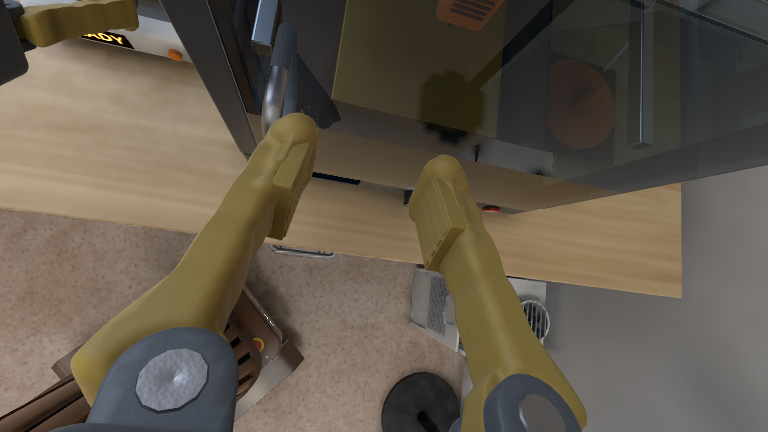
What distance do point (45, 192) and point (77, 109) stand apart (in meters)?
0.11

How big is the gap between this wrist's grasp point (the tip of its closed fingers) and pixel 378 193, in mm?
362

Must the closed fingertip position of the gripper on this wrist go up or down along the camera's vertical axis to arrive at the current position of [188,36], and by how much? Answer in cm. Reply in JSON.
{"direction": "up", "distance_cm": 7.7}

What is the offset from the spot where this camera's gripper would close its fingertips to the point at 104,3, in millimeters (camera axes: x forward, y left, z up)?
(113, 196, 136)

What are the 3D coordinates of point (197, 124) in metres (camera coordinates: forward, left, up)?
(0.447, 0.244, 0.120)

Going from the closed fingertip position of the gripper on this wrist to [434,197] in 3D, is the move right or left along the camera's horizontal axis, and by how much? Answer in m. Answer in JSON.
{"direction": "right", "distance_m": 0.024}

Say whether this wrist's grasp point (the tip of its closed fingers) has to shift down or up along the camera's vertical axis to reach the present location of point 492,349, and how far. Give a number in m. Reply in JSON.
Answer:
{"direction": "down", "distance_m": 0.050}

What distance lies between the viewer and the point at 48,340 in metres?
1.07

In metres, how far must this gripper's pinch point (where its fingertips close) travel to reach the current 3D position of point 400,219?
0.37

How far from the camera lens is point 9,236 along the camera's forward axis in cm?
107.8

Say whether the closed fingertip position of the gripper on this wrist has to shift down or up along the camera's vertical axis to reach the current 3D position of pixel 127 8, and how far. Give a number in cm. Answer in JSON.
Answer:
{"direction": "up", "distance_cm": 14.3}

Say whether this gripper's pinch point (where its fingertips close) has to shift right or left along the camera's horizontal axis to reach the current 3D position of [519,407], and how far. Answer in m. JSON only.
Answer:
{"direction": "right", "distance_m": 0.032}

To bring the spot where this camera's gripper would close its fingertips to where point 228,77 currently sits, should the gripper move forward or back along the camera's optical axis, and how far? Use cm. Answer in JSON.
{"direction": "forward", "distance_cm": 8.4}

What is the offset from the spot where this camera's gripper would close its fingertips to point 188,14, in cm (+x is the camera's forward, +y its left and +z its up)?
(2.9, 8.7, 7.8)

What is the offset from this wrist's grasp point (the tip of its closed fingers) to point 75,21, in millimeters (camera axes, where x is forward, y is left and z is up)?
(96, 202, 113)

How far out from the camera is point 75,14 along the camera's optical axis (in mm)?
229

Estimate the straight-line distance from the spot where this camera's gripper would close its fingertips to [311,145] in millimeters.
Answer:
26

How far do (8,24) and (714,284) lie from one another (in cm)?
94.9

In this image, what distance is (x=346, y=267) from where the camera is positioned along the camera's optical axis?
132.6 centimetres

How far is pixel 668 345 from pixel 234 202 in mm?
887
